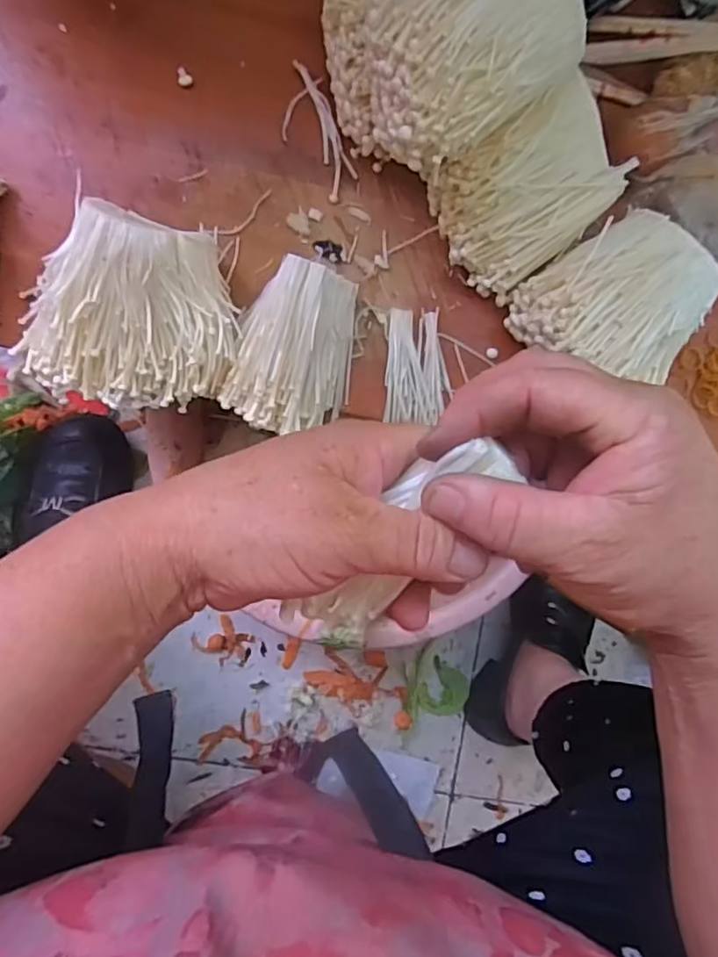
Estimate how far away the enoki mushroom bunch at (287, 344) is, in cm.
41.3
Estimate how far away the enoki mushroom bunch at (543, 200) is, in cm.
41.0
